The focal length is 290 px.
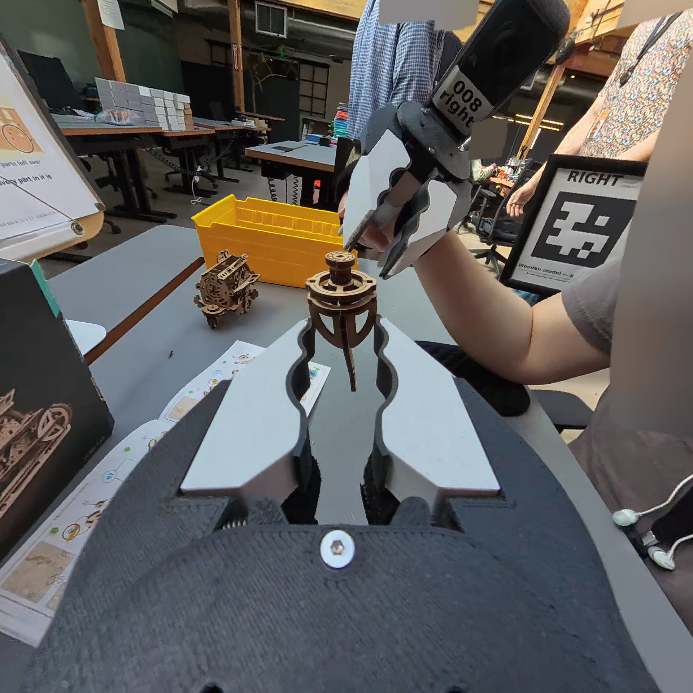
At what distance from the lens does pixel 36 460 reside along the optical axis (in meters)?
0.204

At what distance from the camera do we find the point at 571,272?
2.391 feet

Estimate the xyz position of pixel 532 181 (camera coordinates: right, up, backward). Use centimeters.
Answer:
(77.9, 68.8, -121.4)

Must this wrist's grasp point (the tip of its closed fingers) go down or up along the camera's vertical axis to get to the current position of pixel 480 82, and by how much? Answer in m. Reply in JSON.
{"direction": "up", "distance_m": 0.166}

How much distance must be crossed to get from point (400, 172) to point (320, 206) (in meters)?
2.132

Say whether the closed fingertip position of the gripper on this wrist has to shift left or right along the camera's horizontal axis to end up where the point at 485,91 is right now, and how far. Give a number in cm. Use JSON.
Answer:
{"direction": "right", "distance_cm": 9.7}

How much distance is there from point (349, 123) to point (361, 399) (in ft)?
4.376

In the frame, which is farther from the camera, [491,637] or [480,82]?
[480,82]

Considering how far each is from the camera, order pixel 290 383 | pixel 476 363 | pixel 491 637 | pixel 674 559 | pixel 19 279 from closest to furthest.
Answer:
pixel 491 637 → pixel 290 383 → pixel 19 279 → pixel 674 559 → pixel 476 363

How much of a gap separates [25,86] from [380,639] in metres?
0.490

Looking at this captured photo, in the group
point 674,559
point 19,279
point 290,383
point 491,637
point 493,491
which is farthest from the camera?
point 674,559

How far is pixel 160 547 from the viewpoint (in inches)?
2.13

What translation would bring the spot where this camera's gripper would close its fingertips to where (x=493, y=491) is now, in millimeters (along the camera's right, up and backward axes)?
(32, -46, 90)

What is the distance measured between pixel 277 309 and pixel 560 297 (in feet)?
1.329

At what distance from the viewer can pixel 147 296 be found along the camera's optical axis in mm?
466

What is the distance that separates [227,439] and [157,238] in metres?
0.745

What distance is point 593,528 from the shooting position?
27.9 cm

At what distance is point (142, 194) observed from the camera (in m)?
2.742

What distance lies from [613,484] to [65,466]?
0.507 meters

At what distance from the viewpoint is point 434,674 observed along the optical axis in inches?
1.50

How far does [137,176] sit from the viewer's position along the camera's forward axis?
265.4 cm

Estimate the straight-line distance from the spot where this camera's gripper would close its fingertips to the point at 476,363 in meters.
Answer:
0.343

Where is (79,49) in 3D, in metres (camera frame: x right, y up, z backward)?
(-3.882, 4.312, -4.223)

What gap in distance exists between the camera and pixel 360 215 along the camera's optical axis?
164mm

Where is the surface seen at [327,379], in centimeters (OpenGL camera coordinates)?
(-2.5, -4.3, -38.3)
